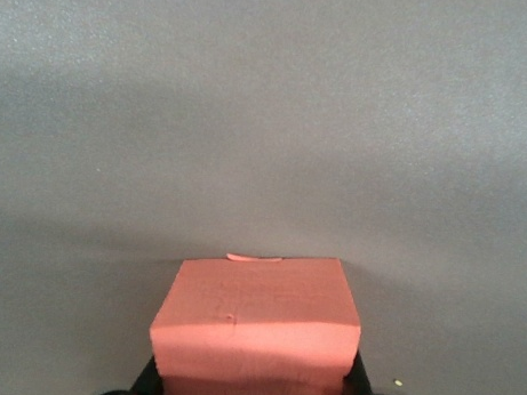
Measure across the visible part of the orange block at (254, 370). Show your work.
Actual size: about 5.7 cm
Edges: (158, 370), (348, 370)
Apparent size = 348 - 158 = 190 px
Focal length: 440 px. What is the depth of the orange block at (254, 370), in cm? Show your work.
Distance = focal length * actual size / apparent size = 440 * 5.7 / 190 = 13.2 cm
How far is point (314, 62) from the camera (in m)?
0.161
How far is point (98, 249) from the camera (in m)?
0.174
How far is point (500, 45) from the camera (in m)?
0.162
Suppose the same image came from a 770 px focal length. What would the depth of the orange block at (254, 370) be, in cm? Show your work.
Distance = focal length * actual size / apparent size = 770 * 5.7 / 190 = 23.1 cm
